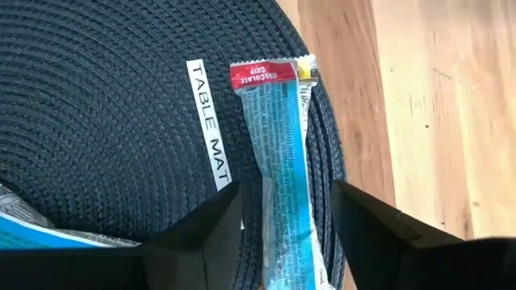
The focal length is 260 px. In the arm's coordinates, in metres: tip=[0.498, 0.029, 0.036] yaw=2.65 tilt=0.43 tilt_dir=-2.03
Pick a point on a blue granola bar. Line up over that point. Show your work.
Blue granola bar: pixel (280, 161)
Going straight down, the gripper lands at: (285, 188)
Error right in the picture ≈ -0.003 m
Error up in the picture ≈ 0.012 m
Picture right, in the arm's axes = (cos(yaw), sin(yaw)) = (cos(2.65), sin(2.65)) = (-0.882, 0.472)
Picture up, in the arm's axes = (-sin(yaw), cos(yaw)) = (-0.472, -0.882)
Move = error right * picture right + error up * picture up = -0.003 * (-0.882, 0.472) + 0.012 * (-0.472, -0.882) = (-0.003, -0.012) m
Target = tip + move = (0.498, 0.029) + (-0.003, -0.012) = (0.495, 0.017) m
Distance to move = sqrt((-0.003)^2 + (-0.012)^2) = 0.012 m
Already lined up (within 0.02 m)? 0.012 < 0.02, so yes
